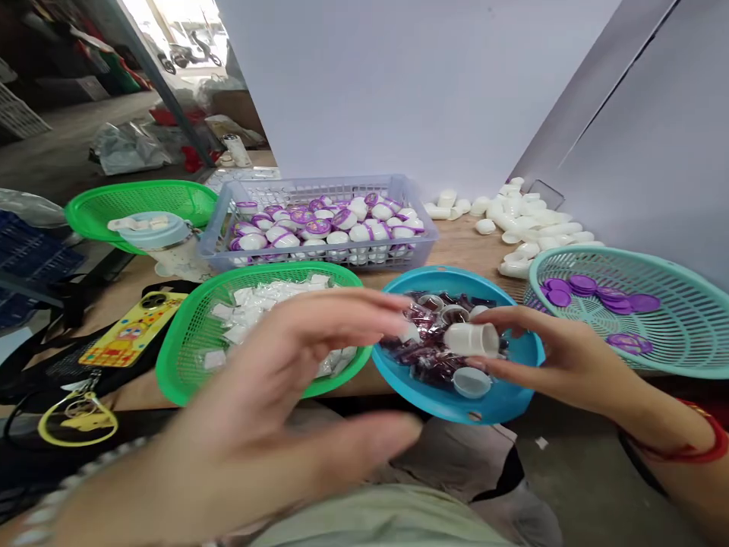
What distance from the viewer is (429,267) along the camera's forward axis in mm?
408

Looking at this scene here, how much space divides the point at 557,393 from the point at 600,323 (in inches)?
15.46

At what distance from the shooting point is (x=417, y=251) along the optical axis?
482 mm

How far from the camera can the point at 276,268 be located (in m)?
0.429

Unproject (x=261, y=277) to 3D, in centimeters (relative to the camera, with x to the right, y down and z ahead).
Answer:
(-18.5, 1.0, 43.0)

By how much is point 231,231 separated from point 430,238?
408 millimetres

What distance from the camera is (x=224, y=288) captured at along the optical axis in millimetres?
400

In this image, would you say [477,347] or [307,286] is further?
[307,286]

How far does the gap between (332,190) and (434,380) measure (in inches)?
22.38

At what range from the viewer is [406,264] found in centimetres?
51.2

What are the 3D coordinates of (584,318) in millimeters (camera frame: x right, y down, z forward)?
(424, 115, 446)

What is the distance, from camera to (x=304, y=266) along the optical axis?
427mm

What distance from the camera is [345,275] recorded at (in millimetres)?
399

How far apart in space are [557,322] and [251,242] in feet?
1.470

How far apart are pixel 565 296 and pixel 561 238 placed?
214mm

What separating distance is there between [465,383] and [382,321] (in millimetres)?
309

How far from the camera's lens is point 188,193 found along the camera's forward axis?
644 millimetres

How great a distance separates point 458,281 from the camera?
0.408 metres

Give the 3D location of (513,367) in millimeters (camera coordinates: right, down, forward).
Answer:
(124, 103, 194)
